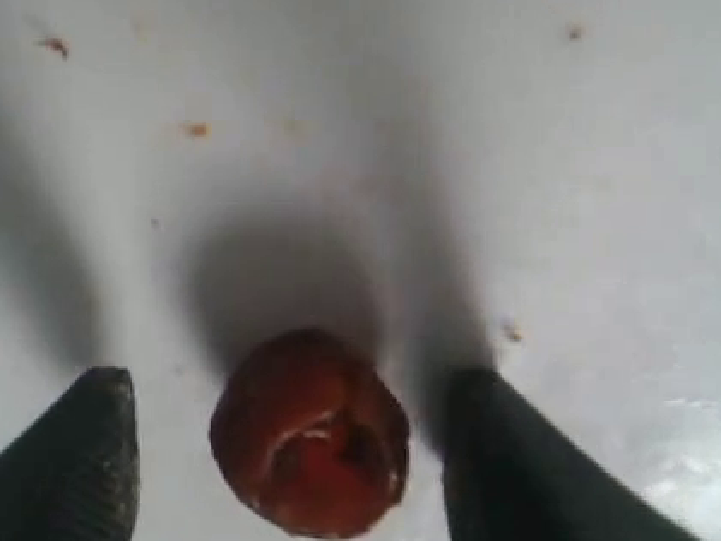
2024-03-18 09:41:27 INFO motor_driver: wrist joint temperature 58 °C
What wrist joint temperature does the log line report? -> 58 °C
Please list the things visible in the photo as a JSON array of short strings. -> ["dark red rounded object", "two dark gripper fingers", "pale surface", "small reddish-brown specks"]
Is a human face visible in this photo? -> No, there is none.
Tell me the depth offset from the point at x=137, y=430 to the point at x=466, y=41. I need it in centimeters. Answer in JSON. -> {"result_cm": -2.7}
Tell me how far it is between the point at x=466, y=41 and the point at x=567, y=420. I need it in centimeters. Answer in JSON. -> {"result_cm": 5.4}
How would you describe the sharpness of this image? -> The image is rather soft and blurry, with little fine detail.
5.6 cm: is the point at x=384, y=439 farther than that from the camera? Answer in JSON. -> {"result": true}
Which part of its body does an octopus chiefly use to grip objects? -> An octopus chiefly grips objects with the suckers on its arms.
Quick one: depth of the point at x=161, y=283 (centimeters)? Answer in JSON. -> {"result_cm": 11.4}
